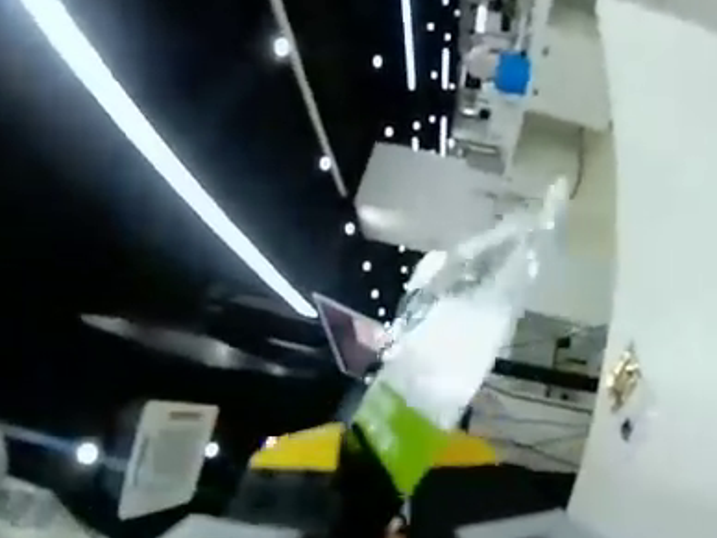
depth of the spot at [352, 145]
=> 4.74 m
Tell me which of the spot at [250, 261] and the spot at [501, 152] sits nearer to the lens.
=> the spot at [250, 261]
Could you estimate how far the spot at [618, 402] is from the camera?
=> 0.34 m
